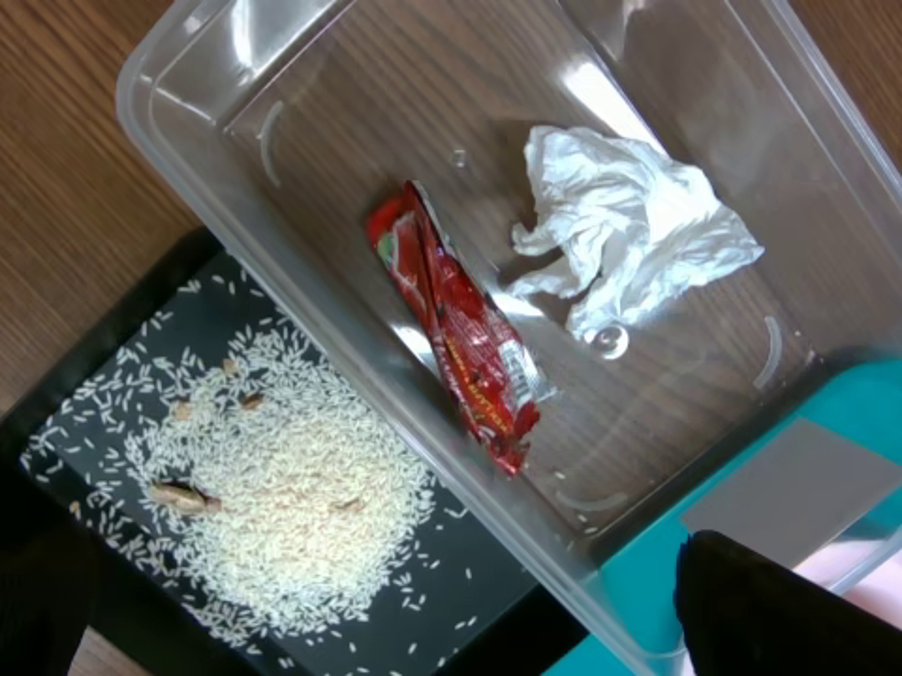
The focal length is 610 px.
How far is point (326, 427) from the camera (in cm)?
31.0
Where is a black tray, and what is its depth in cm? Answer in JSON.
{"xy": [8, 509], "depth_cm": 29.4}
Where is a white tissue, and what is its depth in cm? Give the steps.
Location: (647, 235)
Opposite edges: (625, 325), (651, 147)
Span in the image = sqrt((651 - 625)**2 + (325 - 147)**2) = 180 px
Real span ~ 7.9 cm
Depth = focal length * real span / span in the image = 610 * 7.9 / 180 = 26.8 cm
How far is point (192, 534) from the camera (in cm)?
31.7
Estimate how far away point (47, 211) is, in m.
0.284
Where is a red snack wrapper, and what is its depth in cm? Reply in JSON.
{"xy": [493, 378], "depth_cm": 28.3}
